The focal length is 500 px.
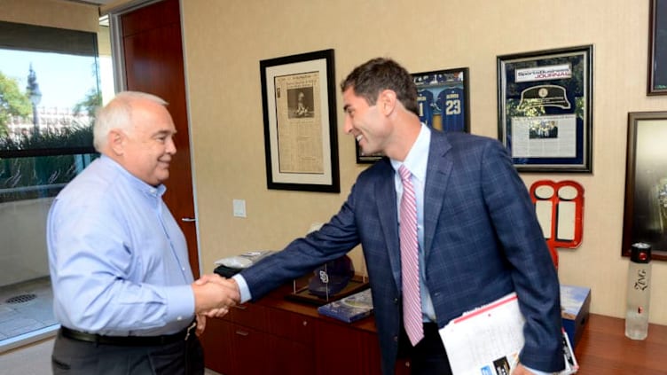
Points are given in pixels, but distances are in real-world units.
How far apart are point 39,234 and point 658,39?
440 centimetres

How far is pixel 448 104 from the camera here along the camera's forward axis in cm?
233

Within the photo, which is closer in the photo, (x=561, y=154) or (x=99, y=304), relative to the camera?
(x=99, y=304)

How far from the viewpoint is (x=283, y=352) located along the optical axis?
2.55 m

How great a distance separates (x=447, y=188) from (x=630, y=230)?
995 millimetres

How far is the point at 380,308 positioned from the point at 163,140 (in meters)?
0.92

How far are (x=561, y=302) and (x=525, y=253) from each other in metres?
0.65

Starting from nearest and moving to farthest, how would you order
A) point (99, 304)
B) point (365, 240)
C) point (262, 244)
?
point (99, 304)
point (365, 240)
point (262, 244)

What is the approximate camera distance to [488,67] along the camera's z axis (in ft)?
7.27

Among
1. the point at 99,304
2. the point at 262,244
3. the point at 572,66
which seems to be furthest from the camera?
the point at 262,244

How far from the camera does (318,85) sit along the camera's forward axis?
280 cm

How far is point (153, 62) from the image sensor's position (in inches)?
150

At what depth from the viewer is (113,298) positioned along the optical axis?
1.37 metres

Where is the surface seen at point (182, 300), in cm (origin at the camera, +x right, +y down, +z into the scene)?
(-46, 34, 150)

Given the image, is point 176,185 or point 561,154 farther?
point 176,185

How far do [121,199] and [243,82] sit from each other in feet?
5.96

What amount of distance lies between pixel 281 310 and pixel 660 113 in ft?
6.09

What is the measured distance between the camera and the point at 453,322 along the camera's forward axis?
1452 millimetres

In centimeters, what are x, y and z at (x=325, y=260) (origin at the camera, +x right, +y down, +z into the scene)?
(-3, 28, 192)

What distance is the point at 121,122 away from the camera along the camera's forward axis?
1.57m

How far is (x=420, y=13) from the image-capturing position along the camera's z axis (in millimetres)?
2385

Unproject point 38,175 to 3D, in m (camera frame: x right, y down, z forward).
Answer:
(-2.41, -0.09, 4.05)
